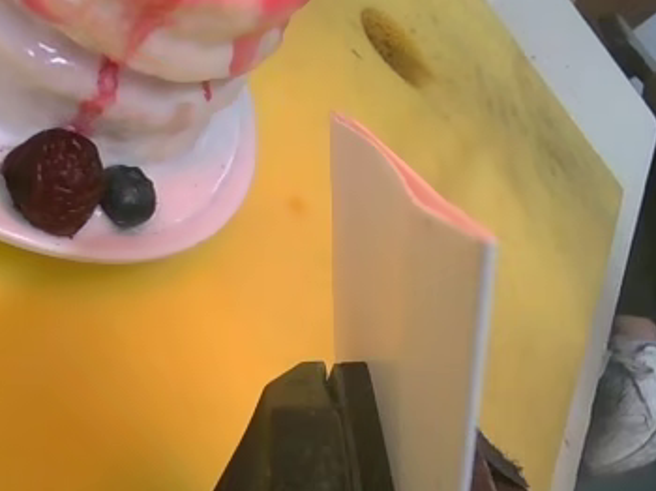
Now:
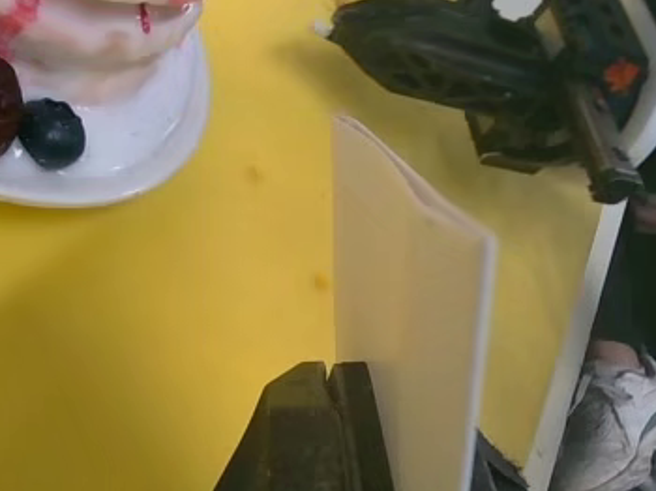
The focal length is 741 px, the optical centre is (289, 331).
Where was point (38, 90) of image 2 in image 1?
[113, 158]
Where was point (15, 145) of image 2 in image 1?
[97, 210]
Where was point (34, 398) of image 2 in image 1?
[120, 433]
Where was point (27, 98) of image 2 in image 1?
[105, 167]
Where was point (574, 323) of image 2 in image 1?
[597, 316]
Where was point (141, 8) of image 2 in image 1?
[205, 83]
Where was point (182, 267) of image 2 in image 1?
[238, 299]
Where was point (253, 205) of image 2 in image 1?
[297, 233]
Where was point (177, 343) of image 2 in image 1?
[237, 371]
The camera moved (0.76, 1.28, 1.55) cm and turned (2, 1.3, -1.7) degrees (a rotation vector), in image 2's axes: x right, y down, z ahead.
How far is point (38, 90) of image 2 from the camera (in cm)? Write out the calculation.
In image 1: (113, 158)
Lens distortion: small
Without the rotation = (113, 158) rotated by (-2, -1.3, 1.7) degrees = (101, 179)
Parallax in y = 179 − 90 = 89 px
Pixels from centre = 179 − 331 = -152 px
Depth = (focal length × move down − pixels from centre × move ahead) ÷ parallax = (741 × 1.28 − (-152) × 1.55) ÷ 89 = (948.48 − (-235.6)) ÷ 89 = 1184.08 ÷ 89 = 13.3 cm
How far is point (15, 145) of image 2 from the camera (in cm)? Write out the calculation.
In image 1: (97, 210)
Lens distortion: small
Without the rotation = (97, 210) rotated by (-2, -1.3, 1.7) degrees = (83, 230)
Parallax in y = 230 − 145 = 85 px
Pixels from centre = 230 − 331 = -101 px
Depth = (focal length × move down − pixels from centre × move ahead) ÷ parallax = (741 × 1.28 − (-101) × 1.55) ÷ 85 = (948.48 − (-156.55)) ÷ 85 = 1105.03 ÷ 85 = 13.0 cm
